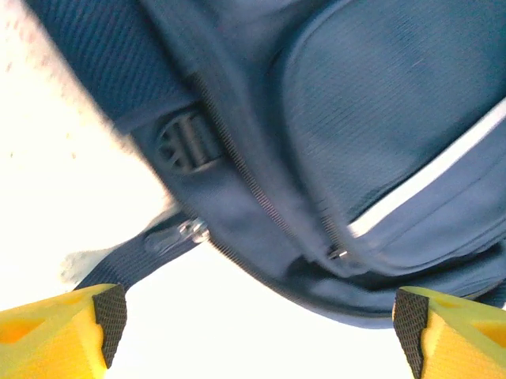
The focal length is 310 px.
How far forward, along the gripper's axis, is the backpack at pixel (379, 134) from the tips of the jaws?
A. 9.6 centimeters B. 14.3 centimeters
A
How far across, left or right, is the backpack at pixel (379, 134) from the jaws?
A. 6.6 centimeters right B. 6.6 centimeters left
A
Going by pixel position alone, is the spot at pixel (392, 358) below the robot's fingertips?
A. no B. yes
B
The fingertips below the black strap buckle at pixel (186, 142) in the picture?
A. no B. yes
B
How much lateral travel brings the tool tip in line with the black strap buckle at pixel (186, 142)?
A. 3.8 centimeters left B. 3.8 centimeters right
A
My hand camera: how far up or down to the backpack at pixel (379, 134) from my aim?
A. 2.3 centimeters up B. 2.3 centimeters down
A
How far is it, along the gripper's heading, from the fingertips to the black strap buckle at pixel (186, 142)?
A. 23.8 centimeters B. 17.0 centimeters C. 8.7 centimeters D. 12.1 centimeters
C
